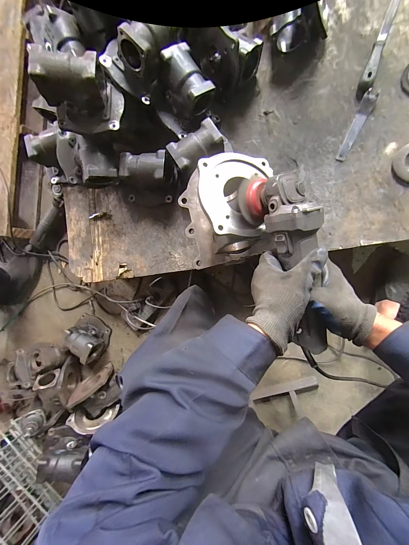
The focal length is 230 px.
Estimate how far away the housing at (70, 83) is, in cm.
49.7
